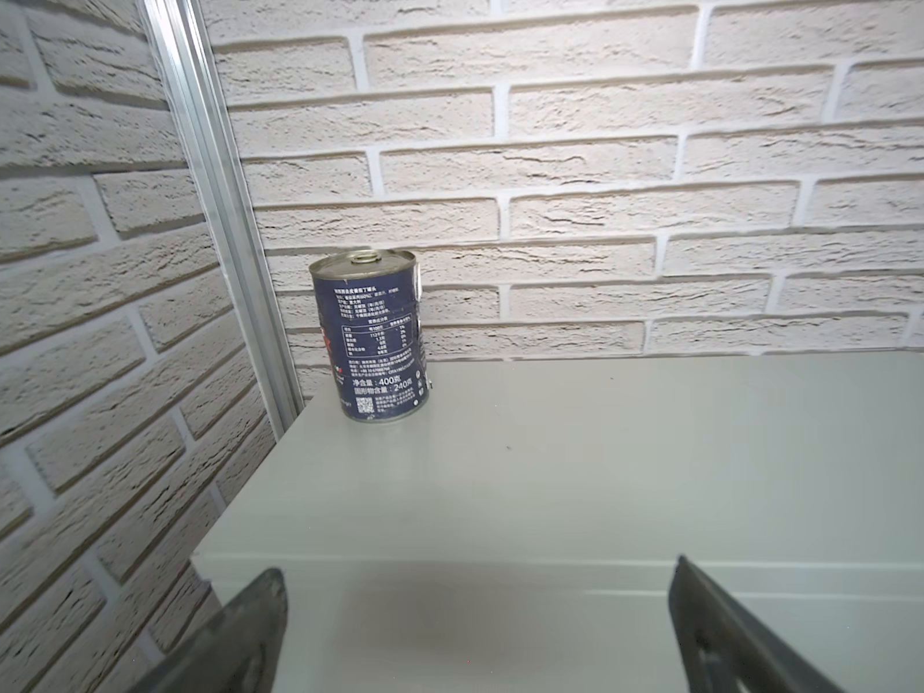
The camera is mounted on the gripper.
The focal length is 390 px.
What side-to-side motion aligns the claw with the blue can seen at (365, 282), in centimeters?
7.2 cm to the left, approximately.
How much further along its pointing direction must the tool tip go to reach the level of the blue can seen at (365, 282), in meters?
0.189 m.
